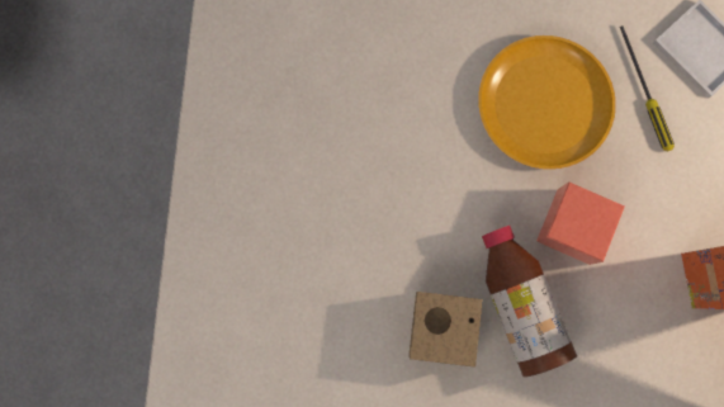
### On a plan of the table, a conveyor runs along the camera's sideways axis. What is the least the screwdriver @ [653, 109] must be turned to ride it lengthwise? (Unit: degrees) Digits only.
73

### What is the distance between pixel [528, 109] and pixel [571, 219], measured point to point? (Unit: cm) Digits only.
13.4

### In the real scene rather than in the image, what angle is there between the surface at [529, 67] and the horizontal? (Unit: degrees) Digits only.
0

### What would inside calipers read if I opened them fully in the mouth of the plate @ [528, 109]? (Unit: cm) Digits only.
13.4

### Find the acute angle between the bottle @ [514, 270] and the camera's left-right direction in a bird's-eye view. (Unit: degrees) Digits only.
70

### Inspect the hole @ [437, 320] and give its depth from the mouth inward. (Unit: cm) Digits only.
1.8

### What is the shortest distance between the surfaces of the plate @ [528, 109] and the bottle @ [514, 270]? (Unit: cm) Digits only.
6.5

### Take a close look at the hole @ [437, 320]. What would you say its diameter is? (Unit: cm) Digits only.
2.5

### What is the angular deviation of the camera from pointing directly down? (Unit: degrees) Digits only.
7

